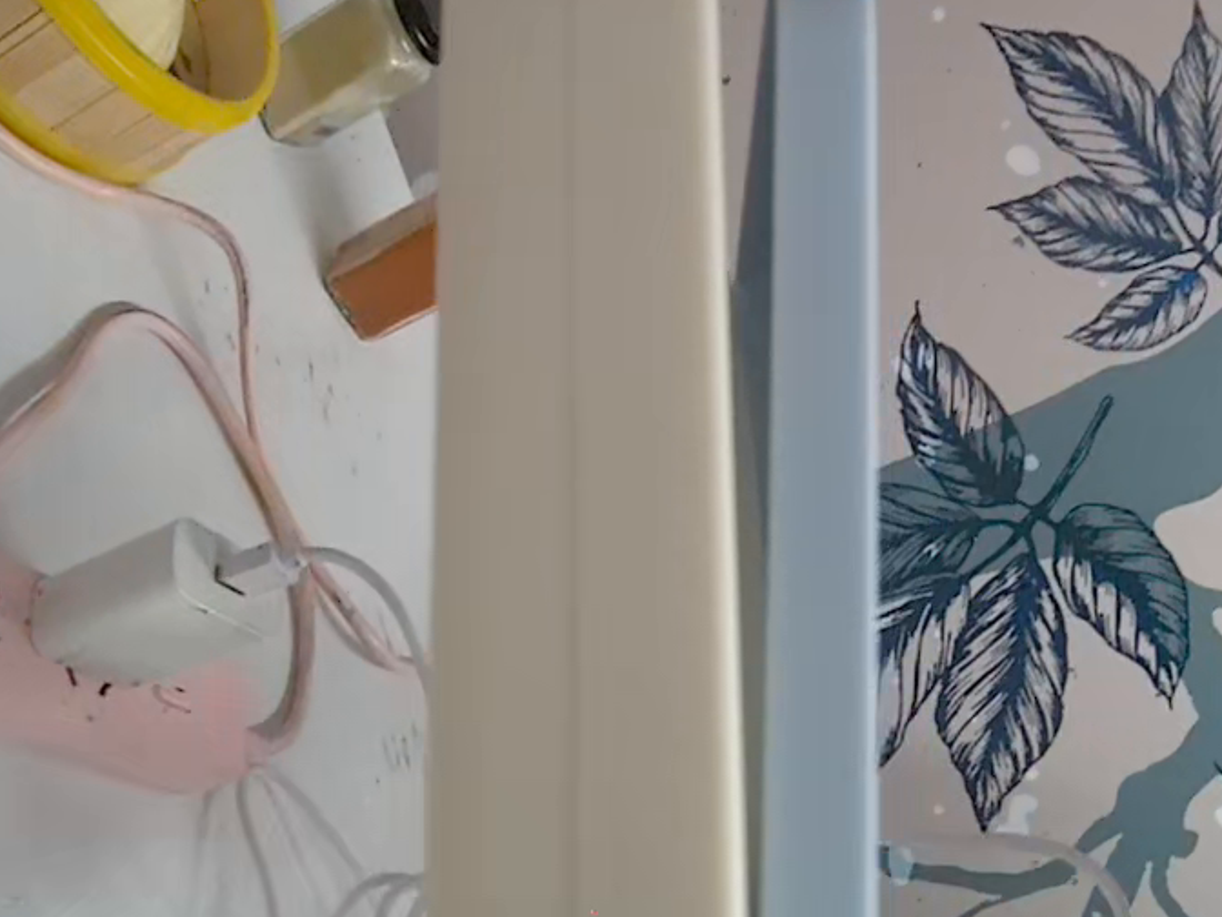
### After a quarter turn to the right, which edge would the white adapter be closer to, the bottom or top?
Top.

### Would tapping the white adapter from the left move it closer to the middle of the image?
Yes.

